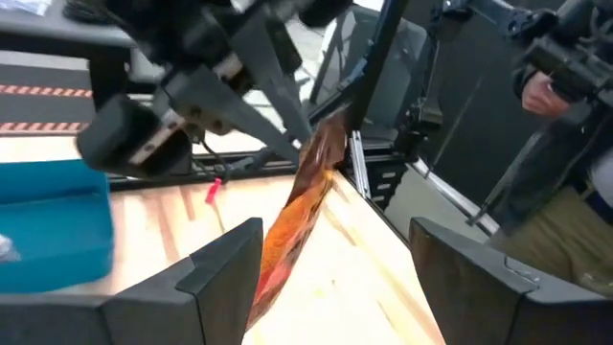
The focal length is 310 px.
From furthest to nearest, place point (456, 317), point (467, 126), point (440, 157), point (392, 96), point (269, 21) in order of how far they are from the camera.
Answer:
point (440, 157)
point (467, 126)
point (392, 96)
point (269, 21)
point (456, 317)

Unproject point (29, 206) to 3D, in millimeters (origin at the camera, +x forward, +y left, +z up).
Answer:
(442, 403, -45)

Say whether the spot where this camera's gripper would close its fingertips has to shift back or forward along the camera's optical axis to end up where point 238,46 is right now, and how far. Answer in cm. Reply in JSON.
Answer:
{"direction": "forward", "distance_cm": 4.6}

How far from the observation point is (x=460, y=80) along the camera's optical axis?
2.31 meters

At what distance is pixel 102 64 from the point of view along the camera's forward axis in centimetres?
72.4

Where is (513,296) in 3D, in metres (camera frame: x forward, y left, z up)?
(0.059, -0.040, -0.023)

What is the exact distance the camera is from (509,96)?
205.2cm

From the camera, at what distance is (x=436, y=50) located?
774mm

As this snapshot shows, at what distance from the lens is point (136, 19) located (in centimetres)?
15.5

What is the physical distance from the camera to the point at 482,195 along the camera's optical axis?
230.0 cm

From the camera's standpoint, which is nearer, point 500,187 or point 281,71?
point 281,71

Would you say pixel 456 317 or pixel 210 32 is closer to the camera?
pixel 456 317

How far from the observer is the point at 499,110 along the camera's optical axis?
211.7cm

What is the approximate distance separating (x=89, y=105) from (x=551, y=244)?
9.099 feet

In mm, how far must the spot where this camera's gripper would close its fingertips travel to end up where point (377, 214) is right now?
563

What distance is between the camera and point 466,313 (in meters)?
0.07

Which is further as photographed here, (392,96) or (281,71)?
(392,96)

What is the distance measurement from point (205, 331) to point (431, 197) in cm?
251.1

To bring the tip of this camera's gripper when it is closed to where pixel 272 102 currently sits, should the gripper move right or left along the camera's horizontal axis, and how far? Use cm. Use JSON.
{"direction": "left", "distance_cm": 2.9}

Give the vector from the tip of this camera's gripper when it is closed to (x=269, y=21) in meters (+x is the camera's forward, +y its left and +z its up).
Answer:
(0.047, 0.030, 0.097)

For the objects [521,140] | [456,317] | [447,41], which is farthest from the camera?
[521,140]

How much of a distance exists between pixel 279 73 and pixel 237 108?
29 mm

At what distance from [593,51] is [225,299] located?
599 millimetres

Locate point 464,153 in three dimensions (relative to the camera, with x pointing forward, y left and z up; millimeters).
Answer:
(2376, -1191, 167)

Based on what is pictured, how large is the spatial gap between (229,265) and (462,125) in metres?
2.61

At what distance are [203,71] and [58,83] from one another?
307.5cm

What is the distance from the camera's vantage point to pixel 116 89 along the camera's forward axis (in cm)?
77.0
